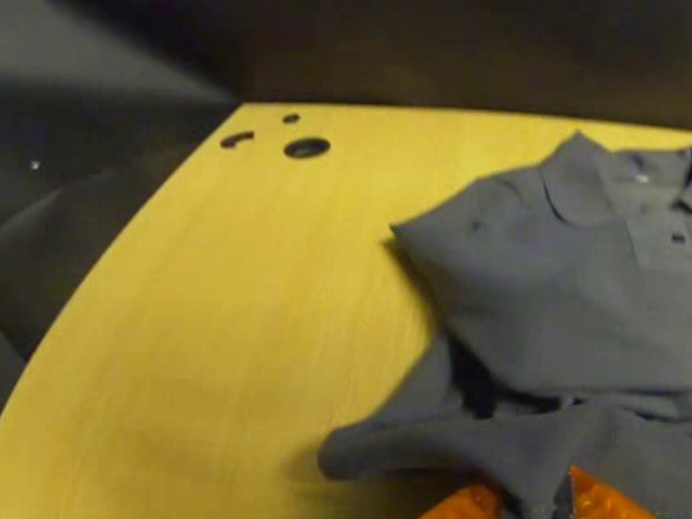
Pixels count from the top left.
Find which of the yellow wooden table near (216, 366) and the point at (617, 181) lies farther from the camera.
The point at (617, 181) is further.

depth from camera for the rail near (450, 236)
I can't tell, because I don't see any rail.

